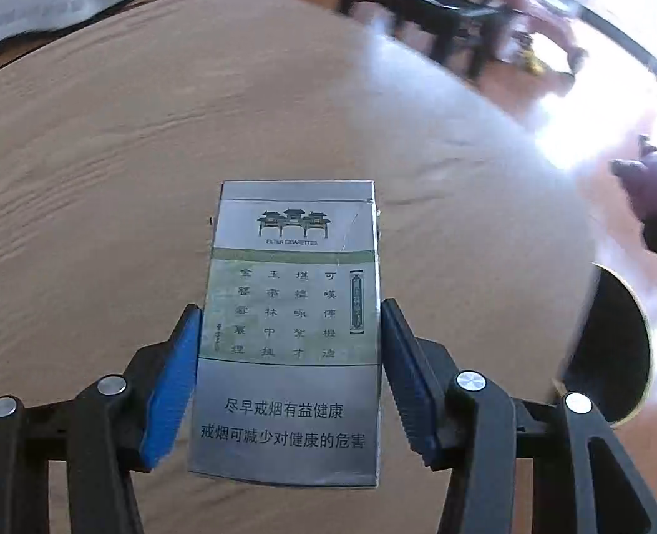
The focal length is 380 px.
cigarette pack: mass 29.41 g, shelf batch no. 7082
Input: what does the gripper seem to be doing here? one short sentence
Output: It seems to be grasping a cigarette pack at the table.
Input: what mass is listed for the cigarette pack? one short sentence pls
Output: The cigarette pack's listed mass is 29.41 g.
Input: Depth of the point at (472, 189) from the viewer? Use a full sentence.
Output: The point at (472, 189) lies at roughly 246 mm from the camera.
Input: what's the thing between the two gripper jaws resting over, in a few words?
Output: a wooden tabletop
Input: Does the silver-and-green cigarette pack at (291, 327) fall at a range of less than 80 mm from the camera? Return a boolean.
Output: false
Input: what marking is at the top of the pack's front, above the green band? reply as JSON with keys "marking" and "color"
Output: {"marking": "traditional gateway drawing", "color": "dark"}
